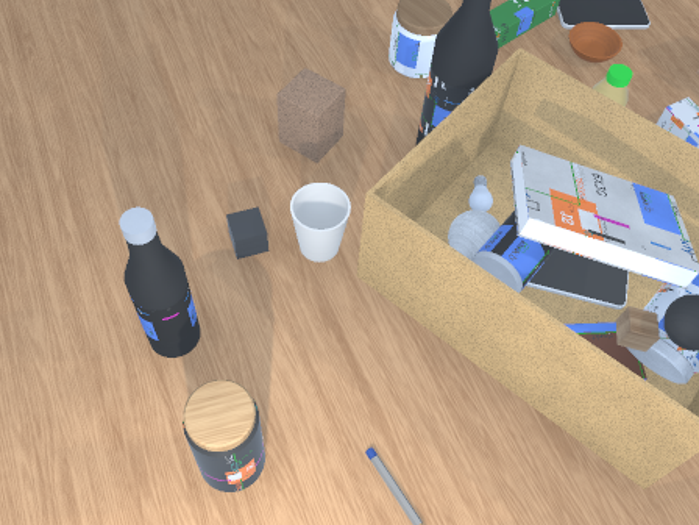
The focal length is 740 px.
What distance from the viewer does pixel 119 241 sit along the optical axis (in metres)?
0.924

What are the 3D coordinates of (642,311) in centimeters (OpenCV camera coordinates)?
(30.2, 5.1, 76.1)

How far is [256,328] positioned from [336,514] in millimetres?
231

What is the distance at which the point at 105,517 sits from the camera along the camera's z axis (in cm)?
75.0

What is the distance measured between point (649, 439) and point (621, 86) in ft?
1.495

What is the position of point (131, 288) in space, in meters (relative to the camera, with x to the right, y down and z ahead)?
(-0.215, 0.025, 0.726)

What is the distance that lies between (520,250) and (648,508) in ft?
0.992

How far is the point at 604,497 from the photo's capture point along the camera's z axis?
78.6 cm

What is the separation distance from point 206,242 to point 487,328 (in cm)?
36.9

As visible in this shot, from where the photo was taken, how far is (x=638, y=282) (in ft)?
3.040

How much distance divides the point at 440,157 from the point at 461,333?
21.4 cm

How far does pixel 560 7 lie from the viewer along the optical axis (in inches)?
46.89

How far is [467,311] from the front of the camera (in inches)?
31.20

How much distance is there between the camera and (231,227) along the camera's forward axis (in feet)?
2.933

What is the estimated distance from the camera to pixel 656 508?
0.783m

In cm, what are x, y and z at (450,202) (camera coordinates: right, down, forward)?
(13.4, -8.0, 97.8)

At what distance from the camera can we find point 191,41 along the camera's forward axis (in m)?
1.118

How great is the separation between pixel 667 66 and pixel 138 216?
0.875m
